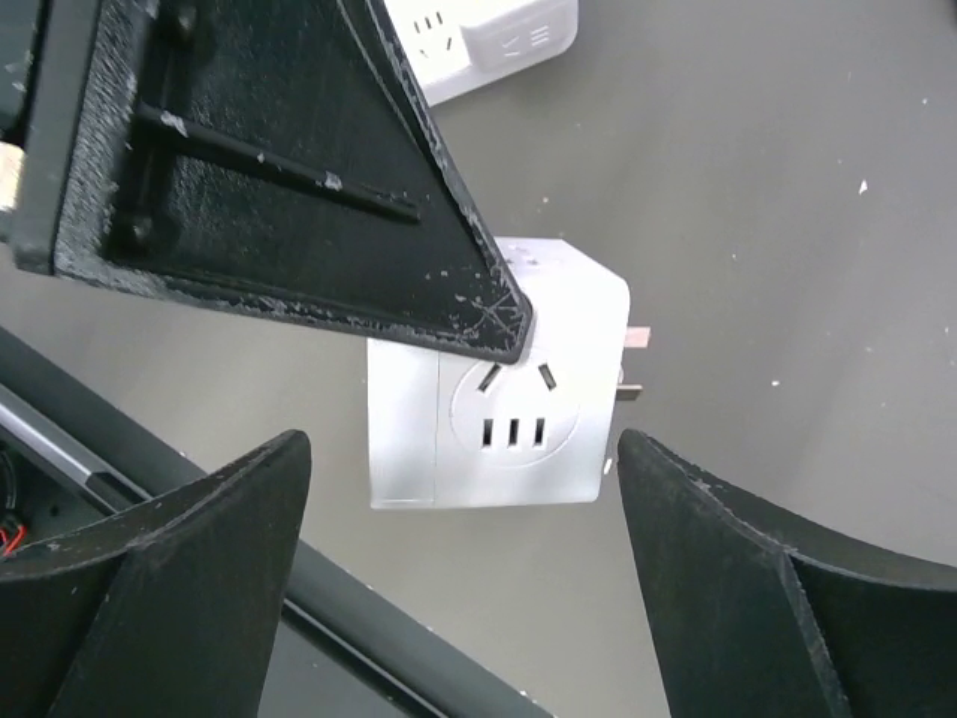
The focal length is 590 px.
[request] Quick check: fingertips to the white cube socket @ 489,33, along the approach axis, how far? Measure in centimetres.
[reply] 19.8
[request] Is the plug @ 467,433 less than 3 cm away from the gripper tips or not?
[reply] yes
